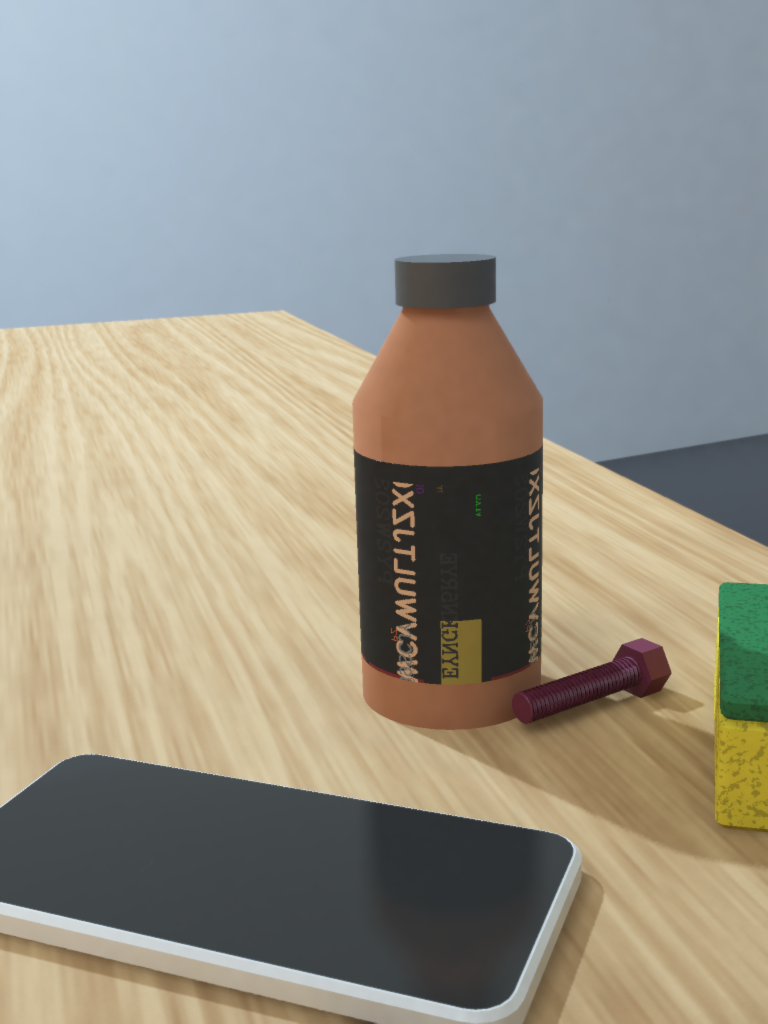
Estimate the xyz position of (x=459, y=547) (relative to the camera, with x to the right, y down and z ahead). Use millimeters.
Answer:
(22, 10, 357)

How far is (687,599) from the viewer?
0.475m

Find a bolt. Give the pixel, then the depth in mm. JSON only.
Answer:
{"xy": [625, 673], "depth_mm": 385}

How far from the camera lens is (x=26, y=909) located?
27.6 centimetres

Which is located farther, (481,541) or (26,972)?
(481,541)

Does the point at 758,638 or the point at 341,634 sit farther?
the point at 341,634

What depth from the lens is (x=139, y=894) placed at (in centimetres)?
28.0

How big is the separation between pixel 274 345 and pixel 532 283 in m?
3.141

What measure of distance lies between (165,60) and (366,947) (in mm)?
3509

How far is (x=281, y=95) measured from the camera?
3.613 meters

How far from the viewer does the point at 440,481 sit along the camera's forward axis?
0.352 m

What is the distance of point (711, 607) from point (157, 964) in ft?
0.896

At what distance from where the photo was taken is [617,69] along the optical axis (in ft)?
13.528

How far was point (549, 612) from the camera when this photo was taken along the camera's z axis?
466mm

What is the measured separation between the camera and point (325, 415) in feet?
2.733

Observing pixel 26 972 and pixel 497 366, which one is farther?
pixel 497 366

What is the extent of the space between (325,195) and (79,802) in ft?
11.765

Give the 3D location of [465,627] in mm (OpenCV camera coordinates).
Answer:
(24, 34, 364)
